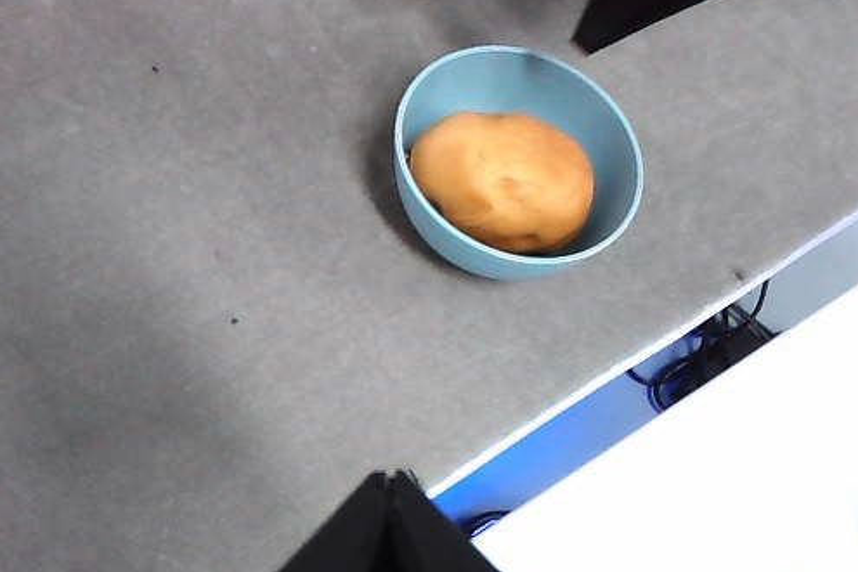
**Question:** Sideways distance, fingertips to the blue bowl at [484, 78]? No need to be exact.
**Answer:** right by 5 centimetres

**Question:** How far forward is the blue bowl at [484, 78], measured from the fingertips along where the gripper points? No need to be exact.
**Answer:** approx. 31 centimetres

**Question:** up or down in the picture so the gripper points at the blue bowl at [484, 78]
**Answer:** up

